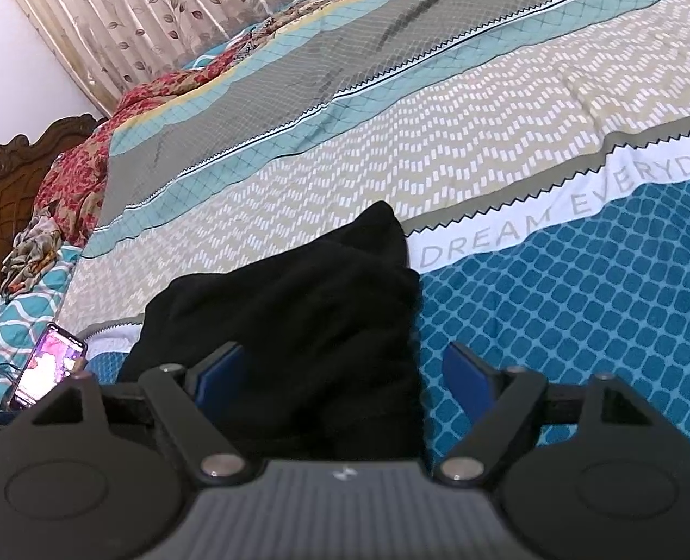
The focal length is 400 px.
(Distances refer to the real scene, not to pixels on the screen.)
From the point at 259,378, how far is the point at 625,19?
0.555m

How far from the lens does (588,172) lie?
0.237 meters

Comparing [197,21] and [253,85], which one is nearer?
[253,85]

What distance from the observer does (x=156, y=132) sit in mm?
912

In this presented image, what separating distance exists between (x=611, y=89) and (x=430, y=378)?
0.296 metres

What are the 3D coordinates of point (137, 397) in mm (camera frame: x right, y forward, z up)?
(-48, 82, -28)

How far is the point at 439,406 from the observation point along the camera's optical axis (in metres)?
0.198

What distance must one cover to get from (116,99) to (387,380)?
179.0 cm

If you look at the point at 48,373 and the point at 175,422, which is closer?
the point at 175,422

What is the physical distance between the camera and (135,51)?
4.223 ft

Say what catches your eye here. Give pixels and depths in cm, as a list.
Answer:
- pants (296, 316): 22.2 cm

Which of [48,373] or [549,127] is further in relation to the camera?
[48,373]

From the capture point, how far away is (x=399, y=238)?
0.291 m

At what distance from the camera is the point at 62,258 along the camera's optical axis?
868mm

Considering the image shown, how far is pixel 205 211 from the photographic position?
62.6cm

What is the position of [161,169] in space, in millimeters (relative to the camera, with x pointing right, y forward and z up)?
(-410, 815, 241)

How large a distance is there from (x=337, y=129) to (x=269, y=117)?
171mm

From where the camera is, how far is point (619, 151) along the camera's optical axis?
219 millimetres
